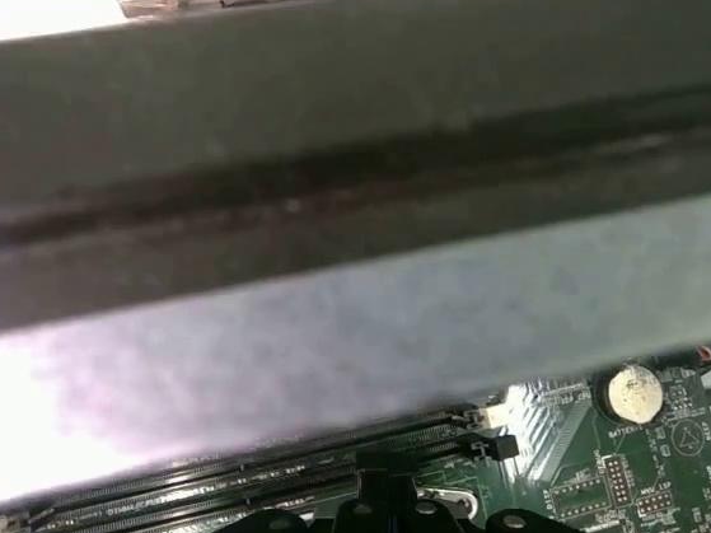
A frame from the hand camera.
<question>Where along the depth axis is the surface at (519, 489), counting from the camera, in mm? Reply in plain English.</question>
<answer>The z-distance from the camera to the surface at (519, 489) is 169 millimetres.</answer>
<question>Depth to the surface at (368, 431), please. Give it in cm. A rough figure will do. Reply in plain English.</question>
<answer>The surface at (368, 431) lies at roughly 17 centimetres from the camera.</answer>
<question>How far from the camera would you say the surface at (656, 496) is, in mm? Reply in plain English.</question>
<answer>The surface at (656, 496) has a depth from the camera of 173 millimetres.</answer>
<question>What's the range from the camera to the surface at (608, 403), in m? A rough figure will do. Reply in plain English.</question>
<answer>The range from the camera to the surface at (608, 403) is 0.17 metres.</answer>
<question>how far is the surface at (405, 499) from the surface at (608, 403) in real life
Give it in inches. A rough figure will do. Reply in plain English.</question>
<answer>Straight-line distance, the surface at (608, 403) to the surface at (405, 499): 4 inches.</answer>
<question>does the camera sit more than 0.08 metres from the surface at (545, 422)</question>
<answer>yes</answer>
